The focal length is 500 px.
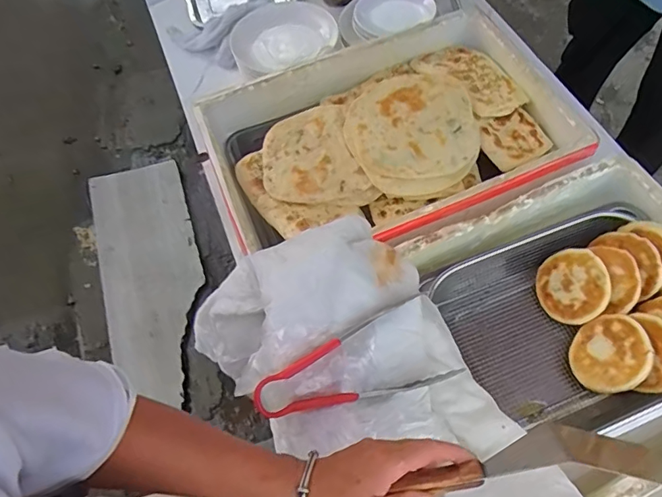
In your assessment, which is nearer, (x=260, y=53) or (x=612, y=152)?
(x=612, y=152)

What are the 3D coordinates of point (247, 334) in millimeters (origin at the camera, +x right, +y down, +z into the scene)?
(-105, 110, 649)

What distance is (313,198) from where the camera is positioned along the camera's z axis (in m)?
0.812

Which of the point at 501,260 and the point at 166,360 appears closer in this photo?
the point at 501,260

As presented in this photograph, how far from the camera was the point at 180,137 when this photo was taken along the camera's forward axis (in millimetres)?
1923

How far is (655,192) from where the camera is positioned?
0.707m

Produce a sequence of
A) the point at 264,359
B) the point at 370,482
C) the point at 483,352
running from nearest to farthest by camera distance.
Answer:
1. the point at 370,482
2. the point at 264,359
3. the point at 483,352

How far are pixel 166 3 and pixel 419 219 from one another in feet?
3.091

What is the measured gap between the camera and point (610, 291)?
2.241 feet

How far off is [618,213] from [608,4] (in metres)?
0.628

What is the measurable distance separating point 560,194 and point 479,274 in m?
0.177

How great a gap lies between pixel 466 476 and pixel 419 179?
19.43 inches

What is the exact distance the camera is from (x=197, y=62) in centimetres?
117.7

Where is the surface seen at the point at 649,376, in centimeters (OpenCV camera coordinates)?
(42.6, 17.1, 63.5)

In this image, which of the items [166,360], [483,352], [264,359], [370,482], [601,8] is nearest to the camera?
[370,482]

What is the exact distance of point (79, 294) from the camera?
1.574 m

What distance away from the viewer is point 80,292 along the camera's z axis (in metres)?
1.570

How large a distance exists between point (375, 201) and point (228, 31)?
1.862 feet

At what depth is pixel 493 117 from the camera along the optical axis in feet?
2.841

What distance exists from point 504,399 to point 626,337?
18.7 centimetres

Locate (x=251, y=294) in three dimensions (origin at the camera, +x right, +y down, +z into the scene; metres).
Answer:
(-0.096, 0.057, 0.620)

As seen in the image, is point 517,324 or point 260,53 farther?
point 260,53

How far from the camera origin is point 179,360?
1.540 m
